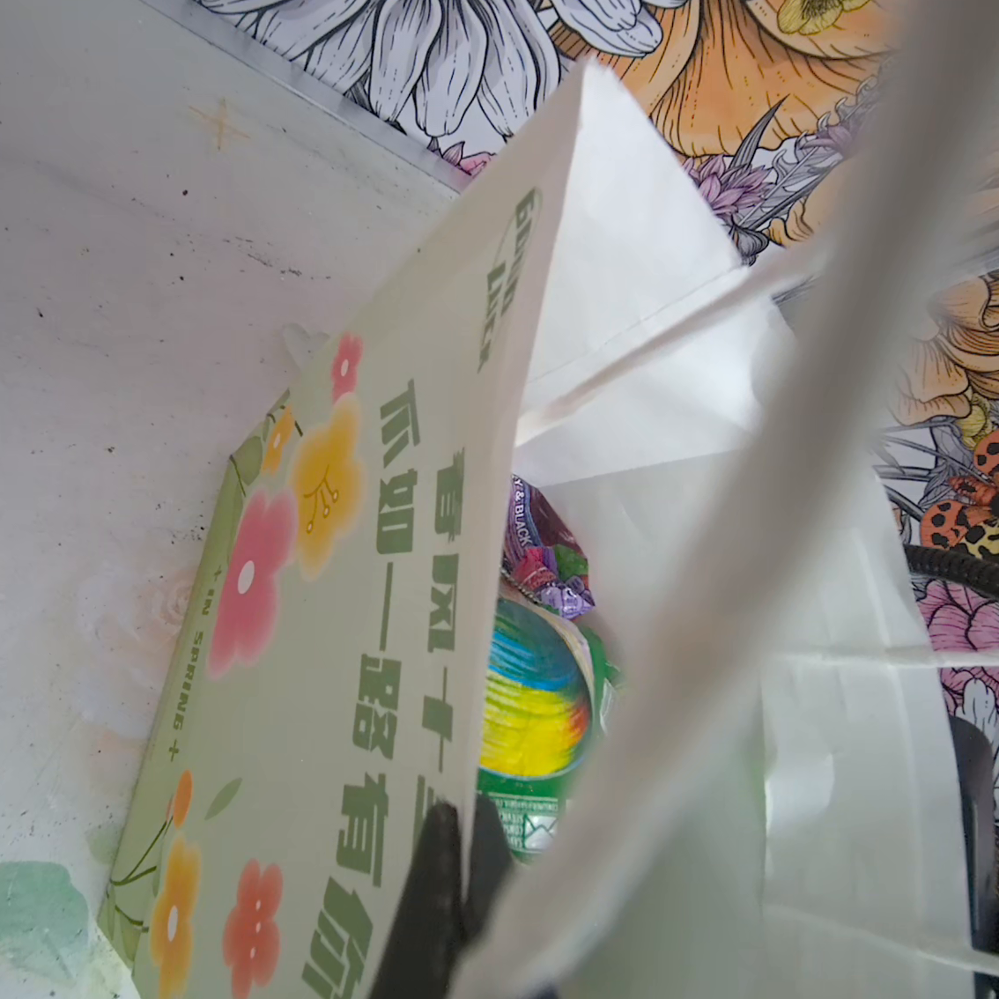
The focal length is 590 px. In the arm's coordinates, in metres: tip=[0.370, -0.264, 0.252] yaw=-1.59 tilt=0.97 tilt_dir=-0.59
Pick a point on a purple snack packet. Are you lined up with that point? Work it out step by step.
Purple snack packet: pixel (546, 566)
Spot straight below the gripper: (351, 816)
Error right in the picture: about 0.101 m
Error up in the picture: about 0.068 m
Picture right, in the arm's axes = (cos(yaw), sin(yaw)) = (cos(-1.59), sin(-1.59)) = (-0.019, -1.000)
Picture up, in the arm's axes = (-sin(yaw), cos(yaw)) = (1.000, -0.019)
Move = error right * picture right + error up * picture up = 0.101 * (-0.019, -1.000) + 0.068 * (1.000, -0.019) = (0.066, -0.102) m
New position = tip + move = (0.370, -0.264) + (0.066, -0.102) = (0.436, -0.366) m
Length of the move = sqrt(0.066^2 + (-0.102)^2) = 0.121 m
Lined up (within 0.02 m)? 0.121 >= 0.02, so no
